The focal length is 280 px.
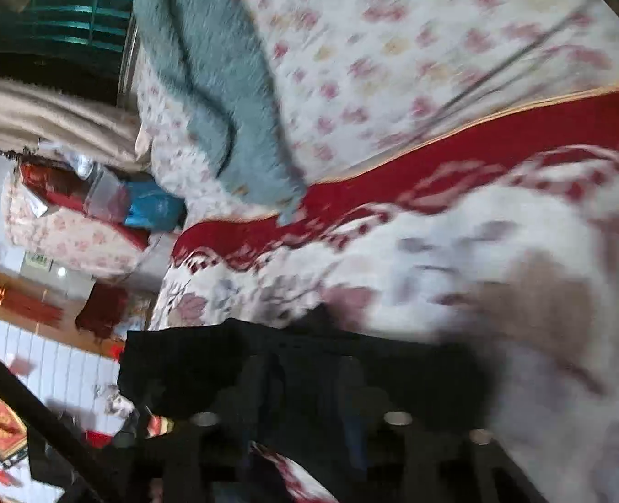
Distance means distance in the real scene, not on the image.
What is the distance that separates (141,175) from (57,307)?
1.309 metres

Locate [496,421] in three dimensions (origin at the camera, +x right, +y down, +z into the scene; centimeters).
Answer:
(11.6, 9.7, 12.0)

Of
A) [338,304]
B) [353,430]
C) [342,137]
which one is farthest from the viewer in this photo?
[342,137]

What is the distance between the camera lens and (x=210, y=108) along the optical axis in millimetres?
469

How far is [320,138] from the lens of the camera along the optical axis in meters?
0.421

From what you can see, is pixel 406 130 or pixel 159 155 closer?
pixel 406 130

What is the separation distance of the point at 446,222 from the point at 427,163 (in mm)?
107

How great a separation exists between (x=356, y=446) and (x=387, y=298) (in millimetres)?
189

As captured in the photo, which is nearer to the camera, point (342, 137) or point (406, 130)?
point (406, 130)

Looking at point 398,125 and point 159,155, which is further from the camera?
point 159,155

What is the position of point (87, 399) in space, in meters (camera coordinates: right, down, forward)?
(-1.652, 1.027, 1.388)

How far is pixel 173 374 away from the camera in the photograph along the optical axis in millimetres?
256

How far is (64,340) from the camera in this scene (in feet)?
4.528

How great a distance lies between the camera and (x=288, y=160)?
478mm

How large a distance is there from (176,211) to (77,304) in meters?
1.240

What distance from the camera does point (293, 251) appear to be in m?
0.442

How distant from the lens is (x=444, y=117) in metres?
0.289

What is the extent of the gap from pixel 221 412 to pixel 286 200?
49.4 centimetres

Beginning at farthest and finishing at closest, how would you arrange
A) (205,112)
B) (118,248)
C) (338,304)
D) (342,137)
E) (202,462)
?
(118,248), (205,112), (342,137), (338,304), (202,462)

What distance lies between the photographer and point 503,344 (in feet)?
0.471

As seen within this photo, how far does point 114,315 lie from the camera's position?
1283mm

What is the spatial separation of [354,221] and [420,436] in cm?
31.2

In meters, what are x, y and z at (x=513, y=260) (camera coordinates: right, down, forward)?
(0.145, 0.001, 0.164)
